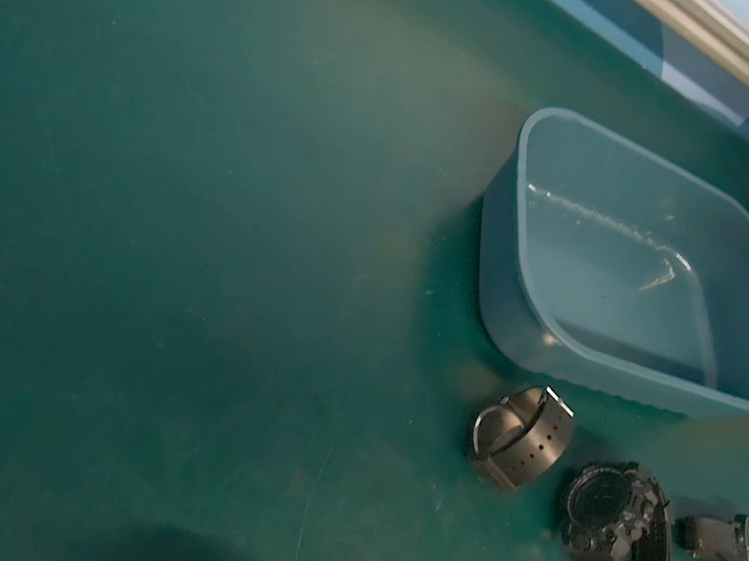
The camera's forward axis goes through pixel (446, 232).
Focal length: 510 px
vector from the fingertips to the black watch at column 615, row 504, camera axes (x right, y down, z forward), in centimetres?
(9.2, 7.2, 18.0)
